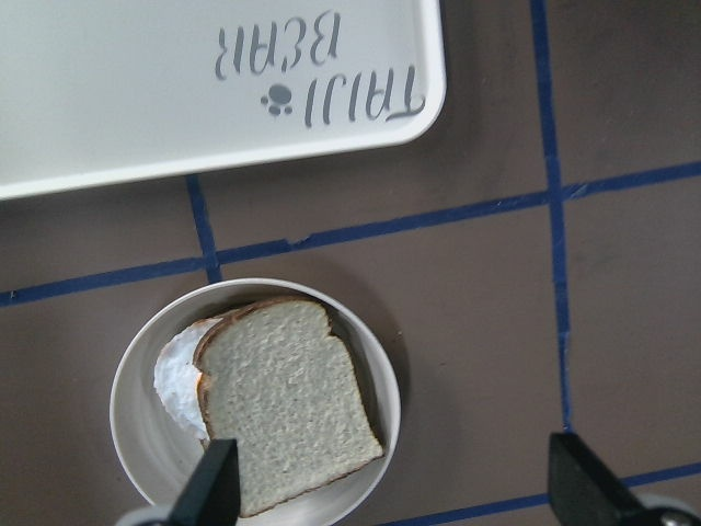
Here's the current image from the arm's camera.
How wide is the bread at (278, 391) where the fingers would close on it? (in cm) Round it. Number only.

10

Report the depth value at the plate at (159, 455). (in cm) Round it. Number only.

37

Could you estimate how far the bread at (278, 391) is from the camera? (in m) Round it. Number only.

0.33

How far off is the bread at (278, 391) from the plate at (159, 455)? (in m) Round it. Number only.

0.11

